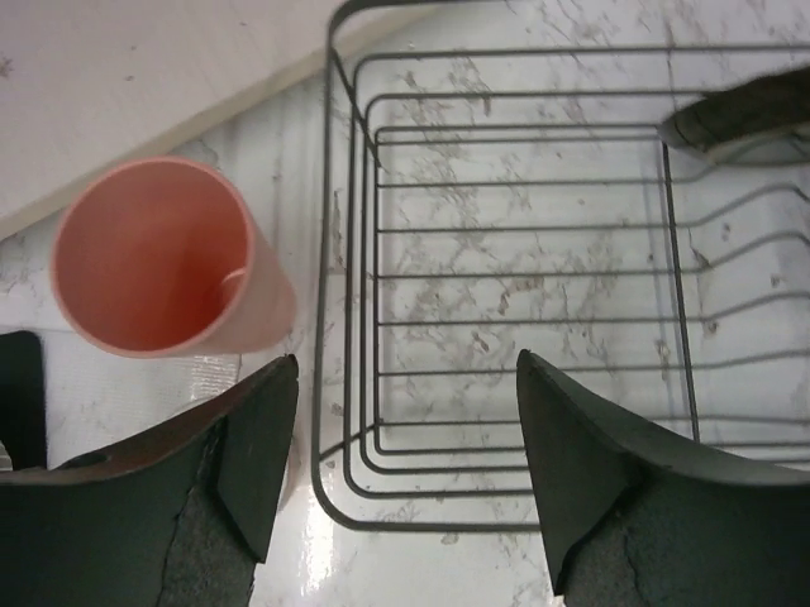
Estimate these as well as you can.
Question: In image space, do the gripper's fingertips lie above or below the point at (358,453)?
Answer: above

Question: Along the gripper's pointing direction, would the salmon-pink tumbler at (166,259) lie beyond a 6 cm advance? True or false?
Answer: true

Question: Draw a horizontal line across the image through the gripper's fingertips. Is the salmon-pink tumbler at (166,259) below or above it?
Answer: above

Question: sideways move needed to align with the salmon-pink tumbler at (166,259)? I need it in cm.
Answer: left 13.4 cm

